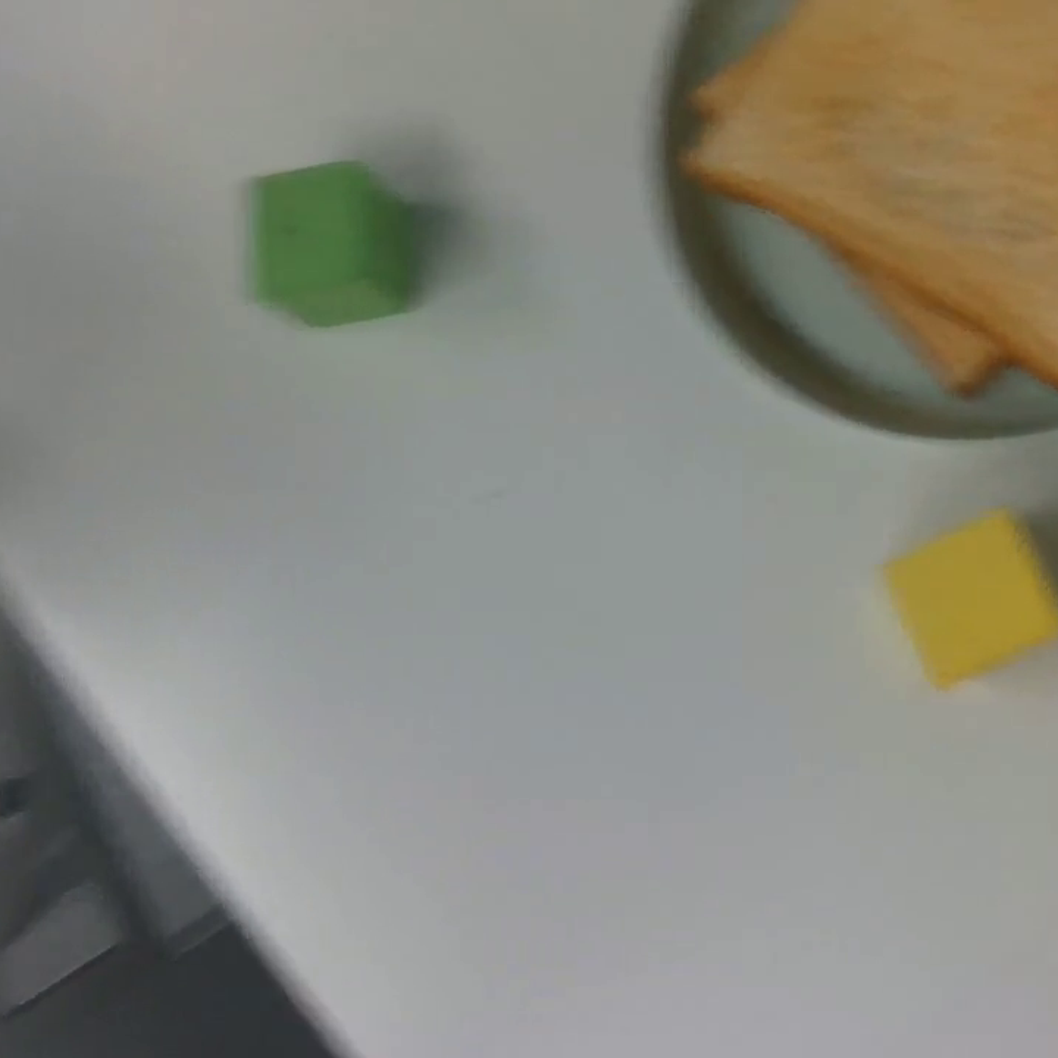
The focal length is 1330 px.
The real width of the yellow cube at <972, 589> is roughly 1.4 inches.
The green block at <331, 225> is roughly 1.9 inches across.
Along the camera's viewing axis, the green block at <331, 225> is 14.8 inches out.
Straight-line distance, the top toast slice at <1004, 141> to the green block at <331, 225>: 7.3 inches.
